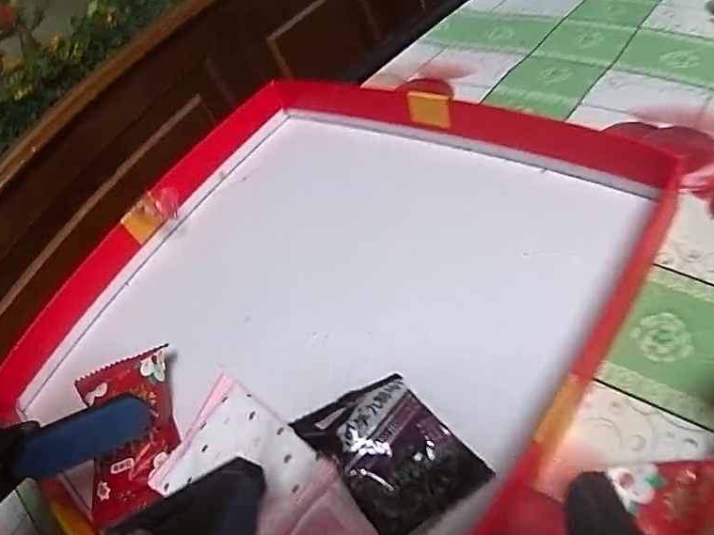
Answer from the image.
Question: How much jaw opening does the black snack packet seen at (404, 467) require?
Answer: 5.3 cm

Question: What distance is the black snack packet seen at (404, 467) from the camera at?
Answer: 18.3 cm

